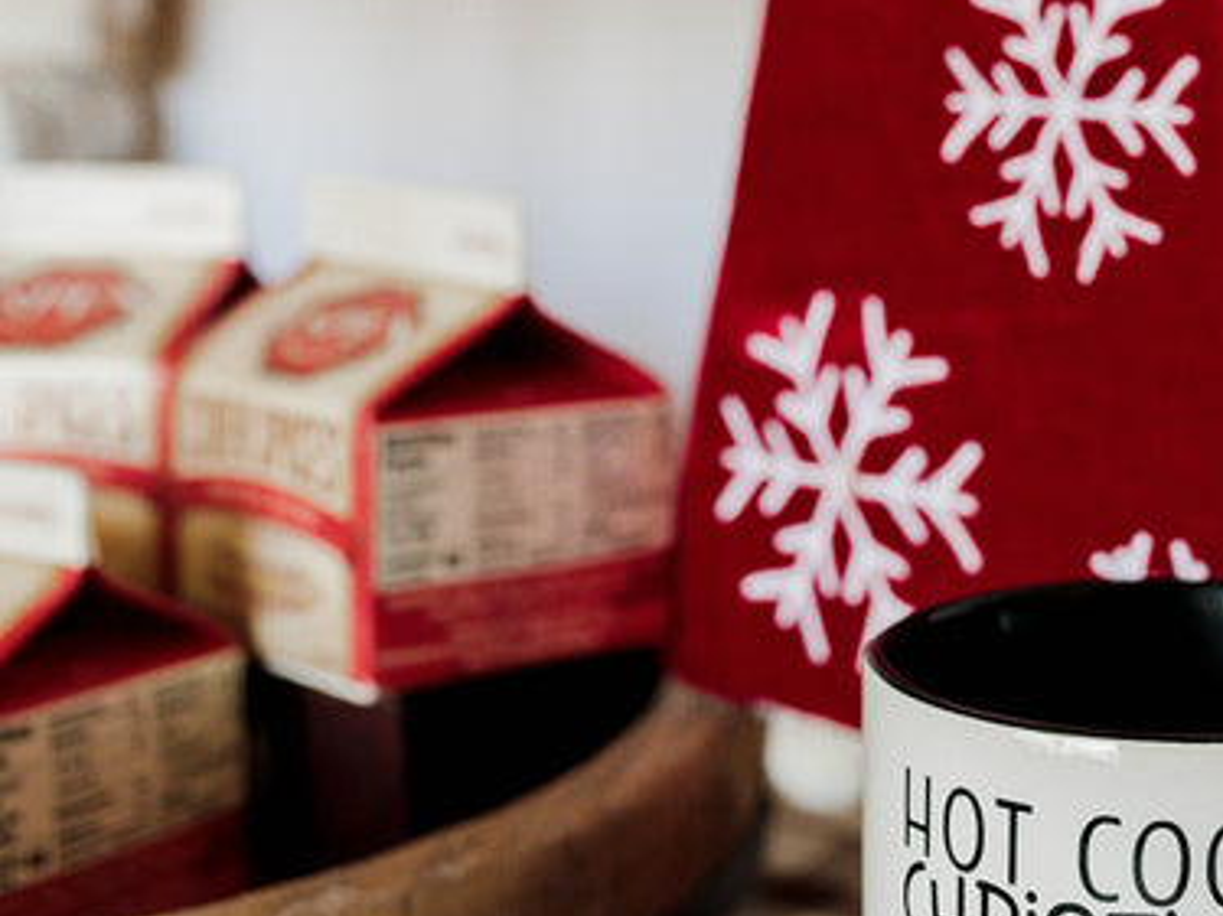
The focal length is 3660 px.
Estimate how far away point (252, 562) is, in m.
0.644
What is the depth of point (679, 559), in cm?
64.5
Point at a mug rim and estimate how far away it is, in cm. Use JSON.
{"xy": [1185, 604], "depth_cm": 51.8}
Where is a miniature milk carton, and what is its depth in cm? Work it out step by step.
Position in the image: (419, 458)
Endpoints: (236, 308), (660, 640)
Size in pixels = √((660 − 236)² + (640 − 308)²) = 539 px
Physical size ≈ 9.5 cm
Distance from the camera = focal length × physical size / size in pixels = 3660 × 9.5 / 539 = 64.5 cm
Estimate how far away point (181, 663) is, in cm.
60.7
